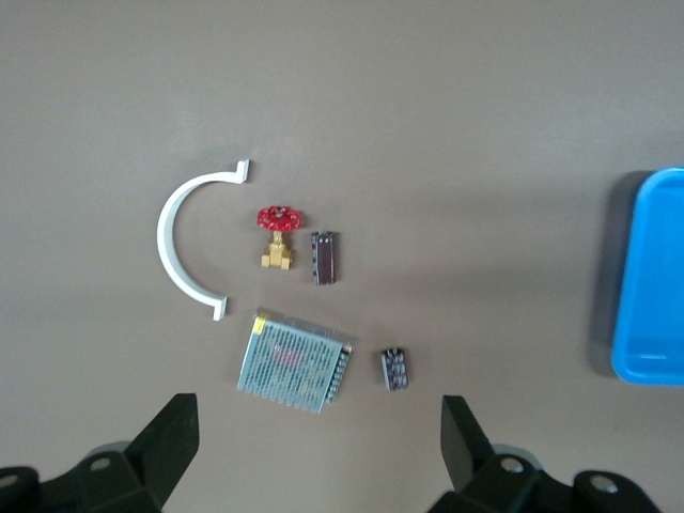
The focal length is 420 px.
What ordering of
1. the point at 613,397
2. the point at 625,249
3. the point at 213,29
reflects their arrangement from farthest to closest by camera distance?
the point at 613,397 → the point at 625,249 → the point at 213,29

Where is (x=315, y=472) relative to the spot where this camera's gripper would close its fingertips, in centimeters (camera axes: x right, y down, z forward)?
(-3.2, 23.8, 42.0)

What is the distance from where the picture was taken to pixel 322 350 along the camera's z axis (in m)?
0.51

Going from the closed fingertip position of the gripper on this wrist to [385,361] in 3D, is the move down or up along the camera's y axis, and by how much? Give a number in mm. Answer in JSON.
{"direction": "down", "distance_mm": 65}

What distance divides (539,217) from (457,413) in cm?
43.1

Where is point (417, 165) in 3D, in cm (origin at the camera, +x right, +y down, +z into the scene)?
(8.6, -11.5, 49.5)

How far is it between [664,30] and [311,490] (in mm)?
721

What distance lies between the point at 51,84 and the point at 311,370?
18.16 inches

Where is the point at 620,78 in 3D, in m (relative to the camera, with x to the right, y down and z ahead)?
(0.314, -0.208, 0.468)

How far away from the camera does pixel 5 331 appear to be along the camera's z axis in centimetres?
55.3

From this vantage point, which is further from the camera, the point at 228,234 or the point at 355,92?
the point at 228,234

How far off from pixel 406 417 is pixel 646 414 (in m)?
0.32

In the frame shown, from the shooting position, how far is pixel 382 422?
0.57m

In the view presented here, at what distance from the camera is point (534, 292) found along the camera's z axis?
1.713 ft

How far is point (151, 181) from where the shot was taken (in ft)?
1.67

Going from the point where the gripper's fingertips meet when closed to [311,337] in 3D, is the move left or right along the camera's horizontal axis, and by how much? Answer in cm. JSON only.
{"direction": "left", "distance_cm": 3.1}

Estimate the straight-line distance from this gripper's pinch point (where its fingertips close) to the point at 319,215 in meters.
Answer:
0.37

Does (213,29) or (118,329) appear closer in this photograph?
(213,29)

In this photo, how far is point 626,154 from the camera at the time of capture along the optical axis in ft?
1.59

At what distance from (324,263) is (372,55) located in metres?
0.25

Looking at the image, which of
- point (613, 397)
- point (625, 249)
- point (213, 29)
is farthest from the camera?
point (613, 397)

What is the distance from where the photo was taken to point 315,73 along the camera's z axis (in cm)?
47.7

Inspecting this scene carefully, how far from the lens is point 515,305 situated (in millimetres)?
526

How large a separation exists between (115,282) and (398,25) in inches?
18.46

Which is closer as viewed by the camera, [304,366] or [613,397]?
[304,366]

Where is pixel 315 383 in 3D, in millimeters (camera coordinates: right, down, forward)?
(-37, 152, 517)

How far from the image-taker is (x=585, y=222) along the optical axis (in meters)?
0.50
